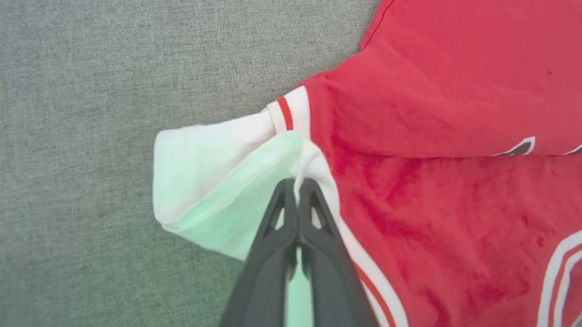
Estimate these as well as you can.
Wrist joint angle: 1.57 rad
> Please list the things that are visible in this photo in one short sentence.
The photo shows a red garment with white and pale green areas, a grey fabric-like surface, and a dark gripper.
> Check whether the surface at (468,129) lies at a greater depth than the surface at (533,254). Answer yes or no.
No
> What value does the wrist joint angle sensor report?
1.57 rad
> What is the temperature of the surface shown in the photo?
The temperature of the surface cannot be determined from the photo.
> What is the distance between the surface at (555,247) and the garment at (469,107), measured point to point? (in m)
They're about 0.094m apart.
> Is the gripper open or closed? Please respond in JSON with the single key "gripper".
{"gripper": "closed"}
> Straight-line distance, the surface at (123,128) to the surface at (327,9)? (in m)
Somewhere around 0.121m.
